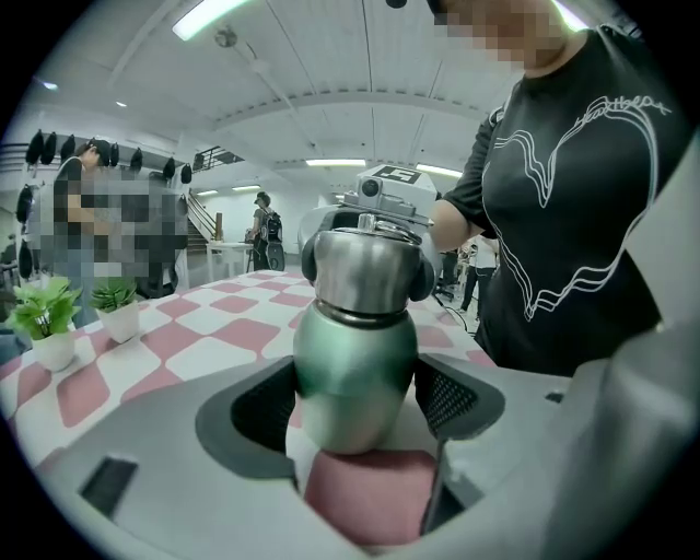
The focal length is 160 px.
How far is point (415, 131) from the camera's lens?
2.072 m

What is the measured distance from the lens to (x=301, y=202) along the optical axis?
457.8cm

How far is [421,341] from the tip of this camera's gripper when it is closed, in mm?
161

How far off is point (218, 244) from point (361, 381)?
2.751m

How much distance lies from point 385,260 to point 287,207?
535.3 centimetres

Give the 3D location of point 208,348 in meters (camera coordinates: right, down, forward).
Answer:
(-0.173, 0.086, 0.152)

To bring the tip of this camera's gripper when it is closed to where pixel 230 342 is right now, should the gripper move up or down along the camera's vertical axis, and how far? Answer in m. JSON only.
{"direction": "down", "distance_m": 0.030}

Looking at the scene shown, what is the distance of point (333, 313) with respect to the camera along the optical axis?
0.275ft

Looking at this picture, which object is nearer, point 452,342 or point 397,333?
point 397,333

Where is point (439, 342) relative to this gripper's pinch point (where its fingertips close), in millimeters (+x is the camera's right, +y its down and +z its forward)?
(126, 49, 119)

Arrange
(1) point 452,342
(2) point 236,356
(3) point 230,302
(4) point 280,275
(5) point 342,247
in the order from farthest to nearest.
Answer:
(4) point 280,275 > (3) point 230,302 > (1) point 452,342 > (2) point 236,356 > (5) point 342,247

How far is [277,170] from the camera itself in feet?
11.799

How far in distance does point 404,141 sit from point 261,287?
11.103ft

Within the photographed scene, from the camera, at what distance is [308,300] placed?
350mm

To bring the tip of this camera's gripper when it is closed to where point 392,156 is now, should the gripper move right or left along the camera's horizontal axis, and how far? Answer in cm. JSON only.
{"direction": "right", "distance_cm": 83.4}

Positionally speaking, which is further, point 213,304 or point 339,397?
point 213,304

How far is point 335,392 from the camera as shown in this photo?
80 millimetres

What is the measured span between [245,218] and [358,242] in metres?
5.910

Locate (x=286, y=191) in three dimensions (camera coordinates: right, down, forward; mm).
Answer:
(-2009, -2575, 4466)

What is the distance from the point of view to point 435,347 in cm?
21.7

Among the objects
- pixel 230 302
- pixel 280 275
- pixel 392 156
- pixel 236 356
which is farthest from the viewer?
pixel 392 156

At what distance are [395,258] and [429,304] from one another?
0.373m

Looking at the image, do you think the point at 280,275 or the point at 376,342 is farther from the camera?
the point at 280,275

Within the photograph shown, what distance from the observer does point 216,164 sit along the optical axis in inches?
133.63

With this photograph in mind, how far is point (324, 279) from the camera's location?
8.6 centimetres

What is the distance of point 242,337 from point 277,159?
4.617 meters

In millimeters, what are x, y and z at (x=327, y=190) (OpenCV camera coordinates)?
(-749, -2583, 4580)
